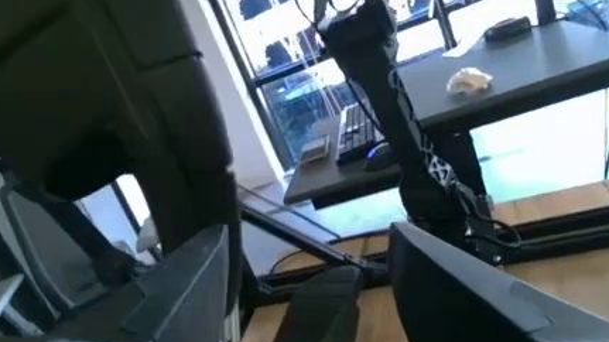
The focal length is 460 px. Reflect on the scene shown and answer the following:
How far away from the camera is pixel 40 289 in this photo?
176.1 centimetres

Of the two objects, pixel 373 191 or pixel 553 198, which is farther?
pixel 373 191

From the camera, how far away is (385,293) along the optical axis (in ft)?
2.411

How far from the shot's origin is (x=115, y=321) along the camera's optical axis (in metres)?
0.060

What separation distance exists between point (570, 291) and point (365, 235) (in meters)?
0.384

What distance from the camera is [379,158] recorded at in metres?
1.046

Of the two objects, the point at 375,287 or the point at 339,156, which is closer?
the point at 375,287

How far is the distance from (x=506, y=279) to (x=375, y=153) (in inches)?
39.30

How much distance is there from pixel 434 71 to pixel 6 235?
6.088 feet

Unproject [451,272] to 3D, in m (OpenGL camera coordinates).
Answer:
(0.025, -0.017, -0.080)

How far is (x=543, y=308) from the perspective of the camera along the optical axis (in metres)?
0.069

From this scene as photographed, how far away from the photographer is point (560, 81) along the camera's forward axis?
920 millimetres

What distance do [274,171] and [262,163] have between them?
0.129m

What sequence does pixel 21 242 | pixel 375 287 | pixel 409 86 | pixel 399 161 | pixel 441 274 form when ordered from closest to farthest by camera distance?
pixel 441 274
pixel 399 161
pixel 375 287
pixel 409 86
pixel 21 242

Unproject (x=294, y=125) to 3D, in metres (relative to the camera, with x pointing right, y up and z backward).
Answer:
(-0.089, 0.392, -3.901)

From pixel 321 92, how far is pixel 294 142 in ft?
1.599

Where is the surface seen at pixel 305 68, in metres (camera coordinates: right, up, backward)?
(0.007, 0.836, -3.737)

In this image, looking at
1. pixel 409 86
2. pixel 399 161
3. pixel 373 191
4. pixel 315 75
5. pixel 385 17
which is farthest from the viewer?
pixel 315 75

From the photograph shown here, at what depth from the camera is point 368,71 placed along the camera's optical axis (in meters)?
0.577

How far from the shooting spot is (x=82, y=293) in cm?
184.2

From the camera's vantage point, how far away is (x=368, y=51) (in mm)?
560

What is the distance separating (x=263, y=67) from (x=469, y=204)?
331.6cm
